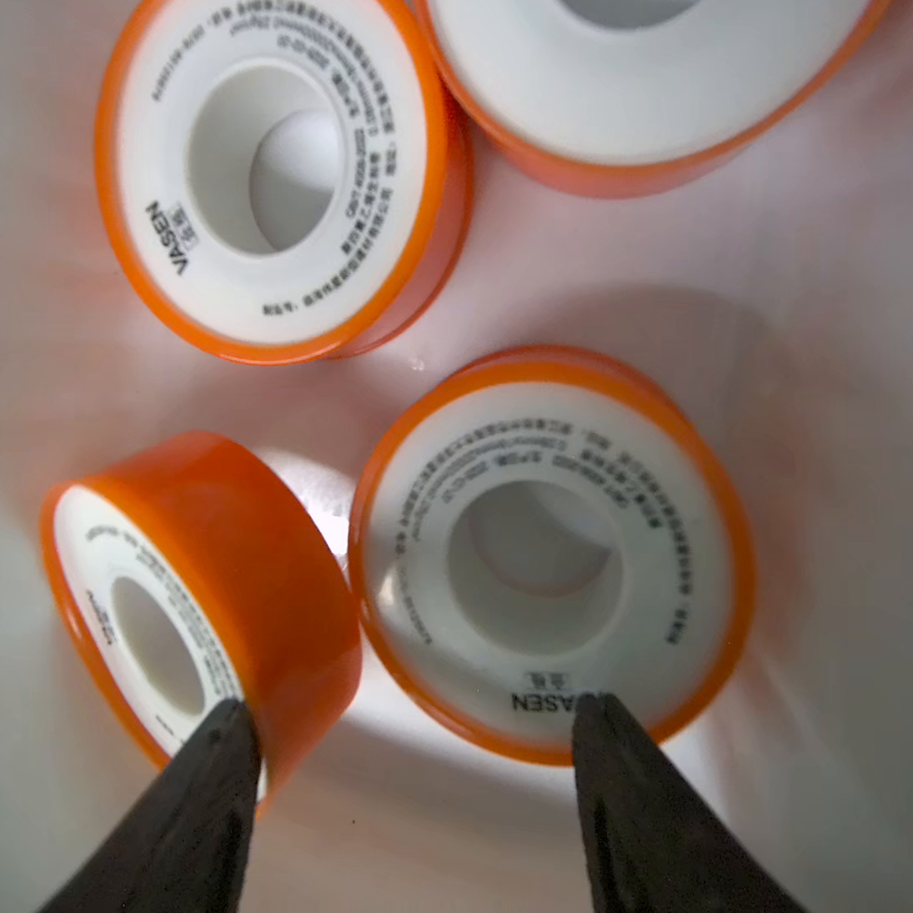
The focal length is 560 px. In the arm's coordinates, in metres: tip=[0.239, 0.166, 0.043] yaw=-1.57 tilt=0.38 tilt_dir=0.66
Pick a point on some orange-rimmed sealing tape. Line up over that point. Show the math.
Orange-rimmed sealing tape: pixel (197, 581)
Where the gripper would land: (424, 684)
Offset right in the picture ≈ -0.031 m
Offset up in the picture ≈ 0.026 m
Picture right, in the arm's axes = (cos(yaw), sin(yaw)) = (cos(-1.57), sin(-1.57)) = (0.001, -1.000)
Picture up, in the arm's axes = (-sin(yaw), cos(yaw)) = (1.000, 0.001)
Move = offset right × picture right + offset up × picture up = -0.031 × (0.001, -1.000) + 0.026 × (1.000, 0.001) = (0.026, 0.031) m
Goal = tip + move = (0.239, 0.166) + (0.026, 0.031) = (0.265, 0.197) m
Length of the move = √(0.026² + 0.031²) = 0.040 m
Already lined up (within 0.02 m)? 0.040 ≥ 0.02, so no
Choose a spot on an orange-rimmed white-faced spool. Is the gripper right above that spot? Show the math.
Orange-rimmed white-faced spool: pixel (280, 112)
Where the gripper would land: (424, 684)
Offset right in the picture ≈ -0.034 m
Offset up in the picture ≈ 0.101 m
Picture right, in the arm's axes = (cos(yaw), sin(yaw)) = (cos(-1.57), sin(-1.57)) = (0.001, -1.000)
Picture up, in the arm's axes = (-sin(yaw), cos(yaw)) = (1.000, 0.001)
Move = offset right × picture right + offset up × picture up = -0.034 × (0.001, -1.000) + 0.101 × (1.000, 0.001) = (0.101, 0.034) m
Goal = tip + move = (0.239, 0.166) + (0.101, 0.034) = (0.340, 0.200) m
Length of the move = √(0.101² + 0.034²) = 0.107 m
Lined up (within 0.02 m)? 0.107 ≥ 0.02, so no
